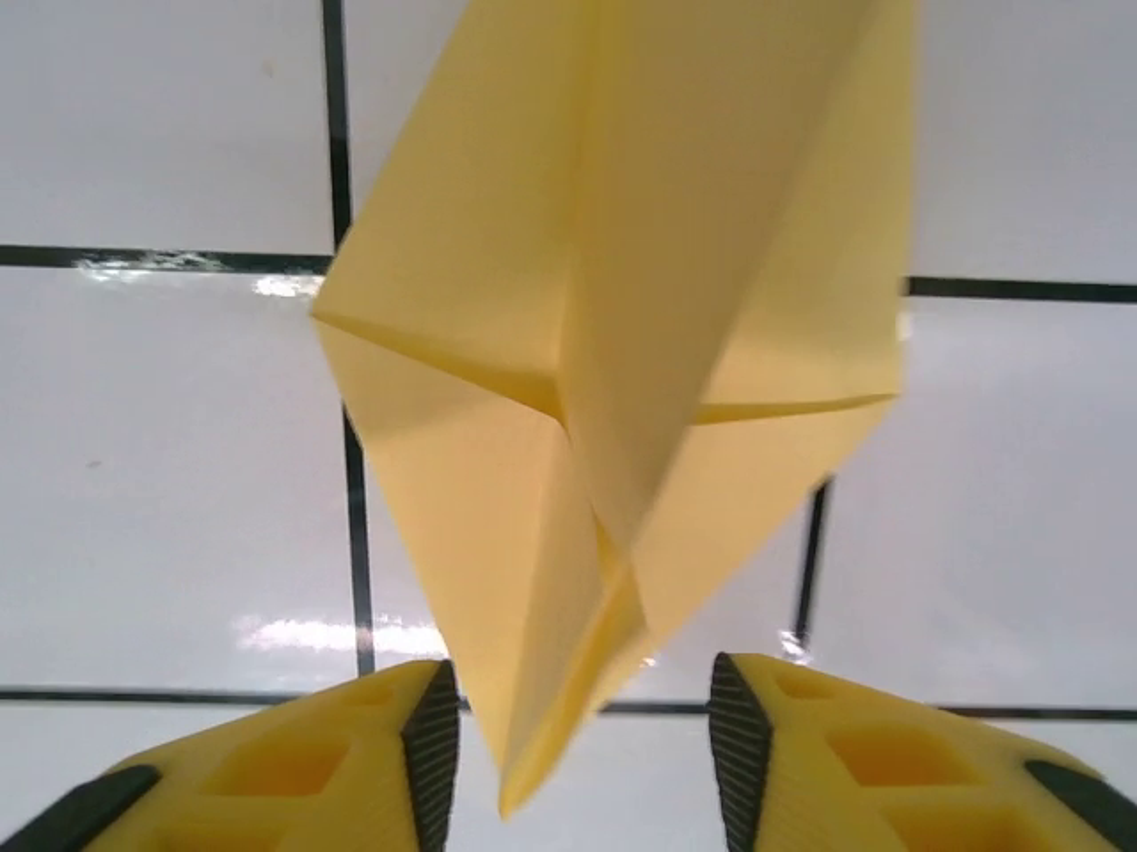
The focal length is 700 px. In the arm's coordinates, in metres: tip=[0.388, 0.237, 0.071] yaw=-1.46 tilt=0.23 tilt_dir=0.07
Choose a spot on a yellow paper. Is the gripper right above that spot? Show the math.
Yellow paper: pixel (610, 300)
Where the gripper would land: (578, 545)
Gap right in the image ≈ 0.007 m
Gap up in the image ≈ 0.048 m
Image right, in the arm's axes = (cos(yaw), sin(yaw)) = (cos(-1.46), sin(-1.46)) = (0.111, -0.994)
Image up, in the arm's axes = (-sin(yaw), cos(yaw)) = (0.994, 0.111)
Move = gap right · image right + gap up · image up = 0.007 · (0.111, -0.994) + 0.048 · (0.994, 0.111) = (0.048, -0.002) m
New position = tip + move = (0.388, 0.237) + (0.048, -0.002) = (0.436, 0.235) m
Distance to move = √(0.048² + (-0.002)²) = 0.048 m
Lined up (within 0.02 m)? 0.048 ≥ 0.02, so no
